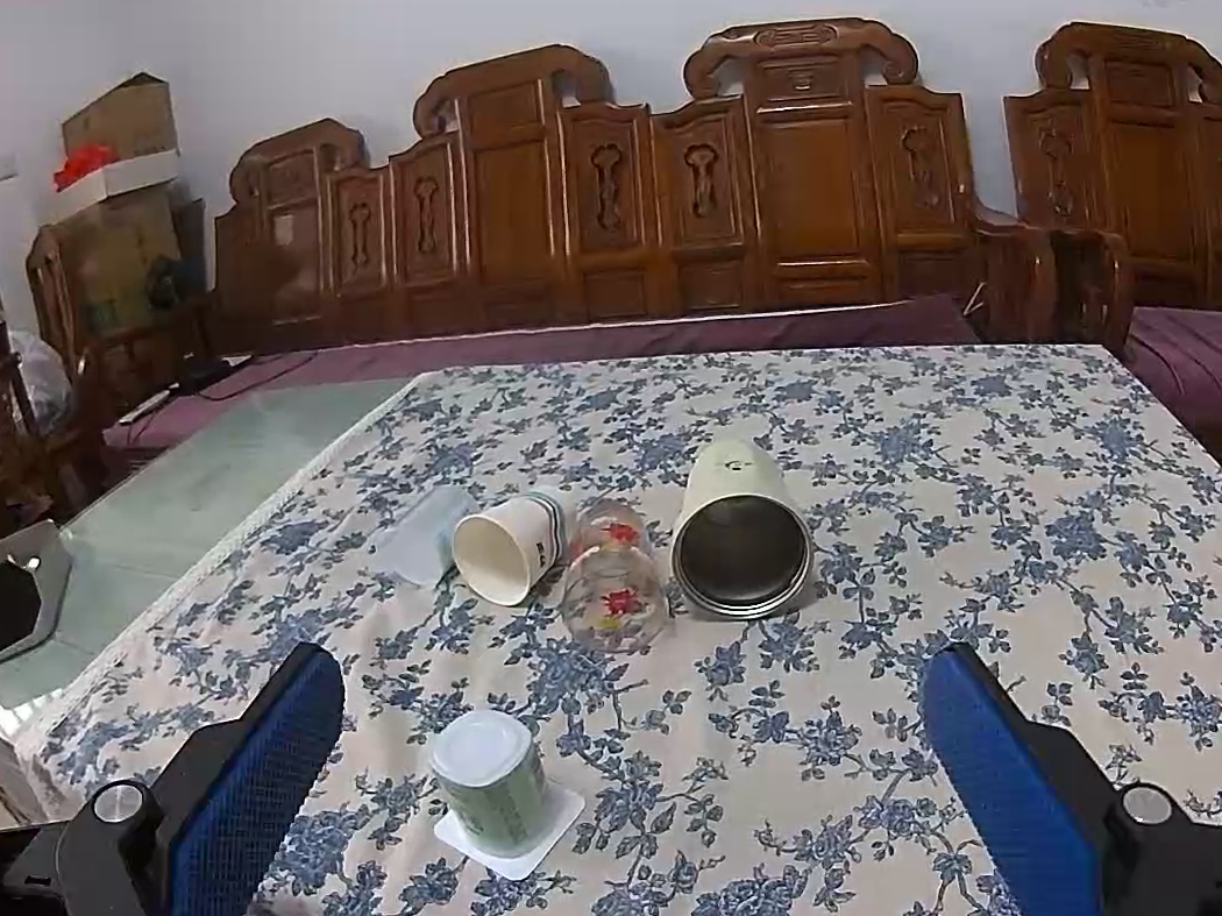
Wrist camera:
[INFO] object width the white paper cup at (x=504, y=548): 0.09 m
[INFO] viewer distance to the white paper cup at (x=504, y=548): 0.52 m
